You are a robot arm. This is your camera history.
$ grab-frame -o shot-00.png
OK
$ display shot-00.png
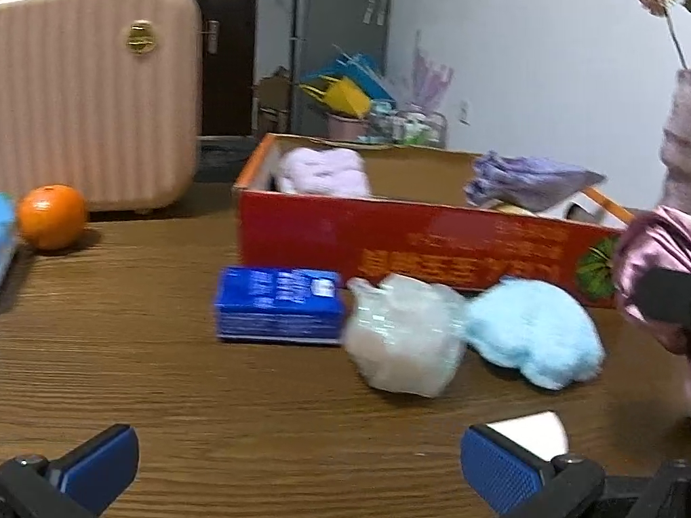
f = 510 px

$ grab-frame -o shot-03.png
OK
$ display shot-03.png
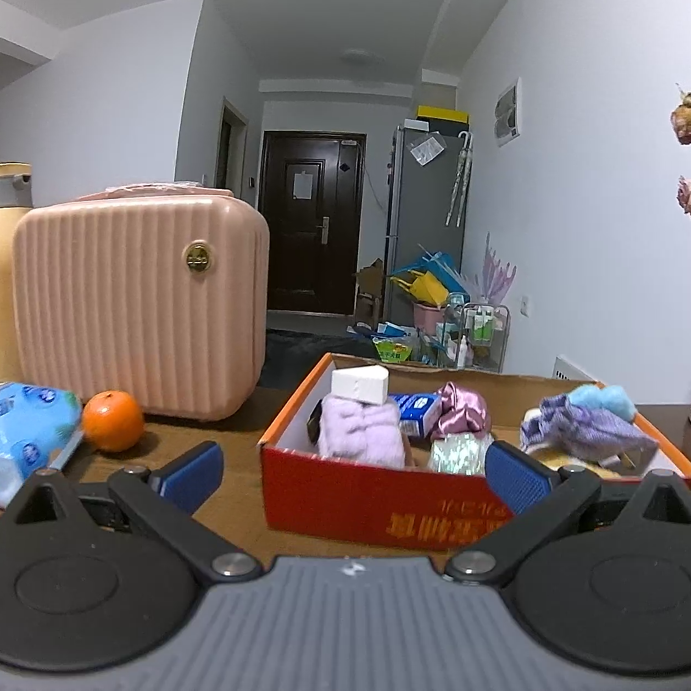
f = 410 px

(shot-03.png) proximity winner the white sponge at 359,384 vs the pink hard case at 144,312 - The white sponge
